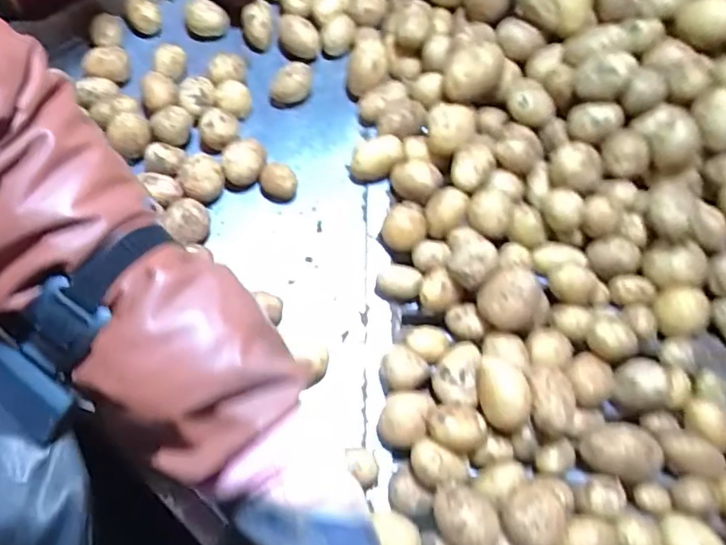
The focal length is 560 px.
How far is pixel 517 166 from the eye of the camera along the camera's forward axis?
0.586m

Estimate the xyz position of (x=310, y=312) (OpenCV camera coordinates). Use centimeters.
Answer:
(-5.3, 4.0, 54.9)

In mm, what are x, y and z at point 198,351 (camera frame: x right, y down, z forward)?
(-79, 38, 260)

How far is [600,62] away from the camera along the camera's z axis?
1.860ft

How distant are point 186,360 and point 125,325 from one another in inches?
1.39

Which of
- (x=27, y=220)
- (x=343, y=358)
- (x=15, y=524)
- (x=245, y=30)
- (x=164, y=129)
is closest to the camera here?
(x=15, y=524)

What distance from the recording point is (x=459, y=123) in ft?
1.878

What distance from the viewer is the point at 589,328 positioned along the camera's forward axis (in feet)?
1.719

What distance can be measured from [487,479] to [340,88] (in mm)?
464

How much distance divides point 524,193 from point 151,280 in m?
0.447

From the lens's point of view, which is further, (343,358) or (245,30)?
(245,30)

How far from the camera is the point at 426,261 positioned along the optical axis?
551 millimetres

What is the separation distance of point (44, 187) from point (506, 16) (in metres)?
0.559

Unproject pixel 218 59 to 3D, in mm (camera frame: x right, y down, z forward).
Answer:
(-167, -245, 630)

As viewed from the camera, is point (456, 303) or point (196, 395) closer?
point (196, 395)

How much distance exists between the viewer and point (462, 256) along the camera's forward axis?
1.689 feet

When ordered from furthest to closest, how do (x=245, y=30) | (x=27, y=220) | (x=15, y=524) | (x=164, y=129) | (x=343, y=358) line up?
1. (x=245, y=30)
2. (x=164, y=129)
3. (x=343, y=358)
4. (x=27, y=220)
5. (x=15, y=524)

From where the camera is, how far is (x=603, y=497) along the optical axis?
460mm

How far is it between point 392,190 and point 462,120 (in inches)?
3.95

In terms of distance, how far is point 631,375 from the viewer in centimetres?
52.0

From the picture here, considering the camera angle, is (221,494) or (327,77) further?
(327,77)

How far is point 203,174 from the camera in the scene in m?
0.573

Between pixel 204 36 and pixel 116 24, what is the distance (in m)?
0.106
